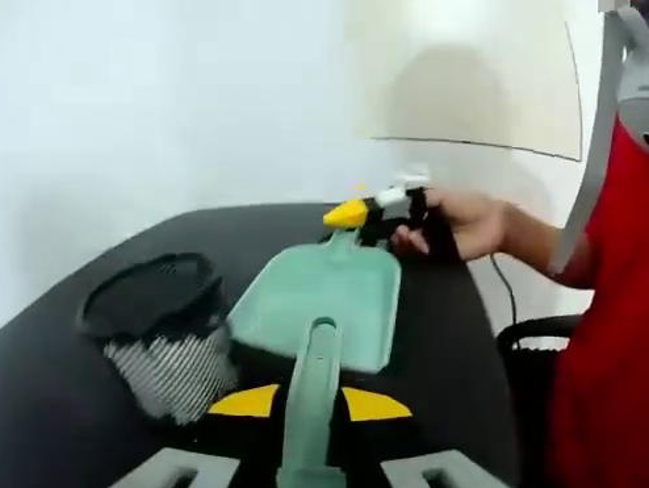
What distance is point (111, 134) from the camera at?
approx. 49.0 cm
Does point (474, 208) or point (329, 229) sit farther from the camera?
point (329, 229)
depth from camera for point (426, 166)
approx. 59.3 cm
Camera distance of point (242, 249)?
approx. 43.8 cm
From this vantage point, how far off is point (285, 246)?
approx. 43.1 cm
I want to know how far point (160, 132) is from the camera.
approx. 65.7 cm
